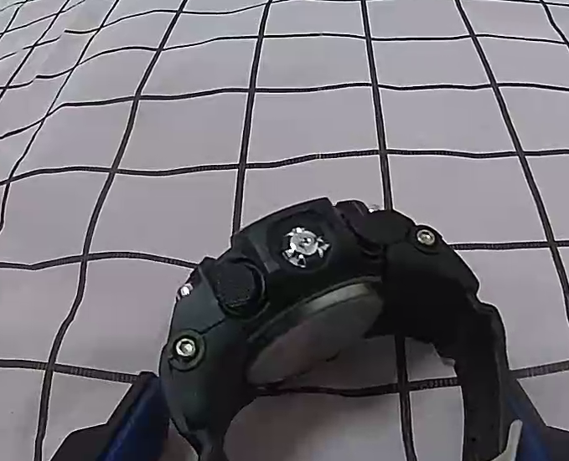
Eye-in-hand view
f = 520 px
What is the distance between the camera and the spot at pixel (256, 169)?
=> Around 6.7 in.
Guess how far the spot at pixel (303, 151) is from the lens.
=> Close to 6.8 in.
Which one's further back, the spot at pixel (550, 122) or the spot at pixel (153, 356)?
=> The spot at pixel (550, 122) is the farther one.
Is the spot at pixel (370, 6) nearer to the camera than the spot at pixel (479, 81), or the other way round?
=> The spot at pixel (479, 81) is nearer.
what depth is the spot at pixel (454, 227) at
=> Its depth is about 5.6 in.
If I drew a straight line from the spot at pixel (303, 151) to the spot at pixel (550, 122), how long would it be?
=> approx 3.6 in
